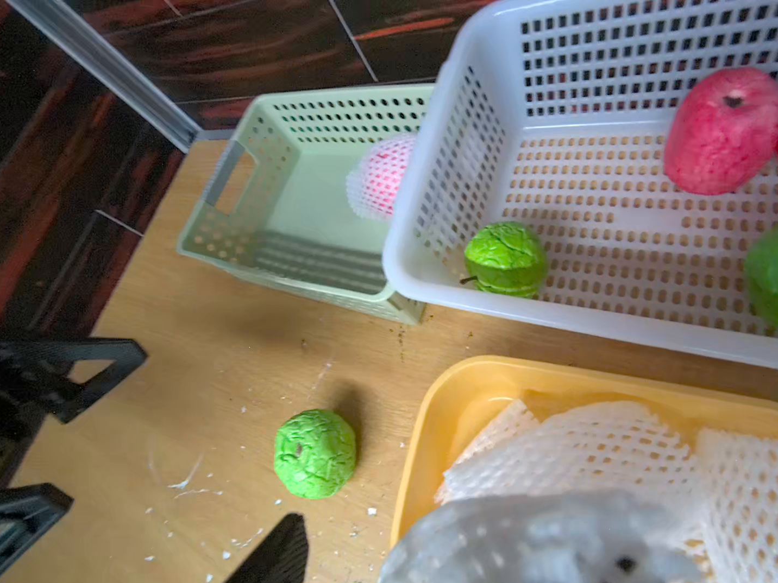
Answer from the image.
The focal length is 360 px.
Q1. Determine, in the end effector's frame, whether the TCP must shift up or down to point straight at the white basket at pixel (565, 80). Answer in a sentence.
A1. In gripper coordinates, pointing straight at the white basket at pixel (565, 80) requires the gripper to move up.

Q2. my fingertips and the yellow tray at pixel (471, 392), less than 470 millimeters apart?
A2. yes

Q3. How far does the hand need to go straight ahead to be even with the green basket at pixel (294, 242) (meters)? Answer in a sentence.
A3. For the fingertips to be even with the green basket at pixel (294, 242), the arm must advance 0.387 meters.

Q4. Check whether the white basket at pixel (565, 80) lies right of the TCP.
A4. yes

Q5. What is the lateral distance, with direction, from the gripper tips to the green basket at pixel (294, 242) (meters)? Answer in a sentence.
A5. Compared with the fingertips, the green basket at pixel (294, 242) sits off to the side by 0.173 meters to the left.

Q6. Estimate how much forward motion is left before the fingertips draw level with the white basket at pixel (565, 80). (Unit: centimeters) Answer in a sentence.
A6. The forward offset of the white basket at pixel (565, 80) from the gripper's fingertips along the approach axis is 33.4 centimeters.

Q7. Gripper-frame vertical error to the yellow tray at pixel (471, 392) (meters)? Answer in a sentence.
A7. For the arm to point straight at the yellow tray at pixel (471, 392), its up/down shift in the end effector's frame is 0.091 meters down.

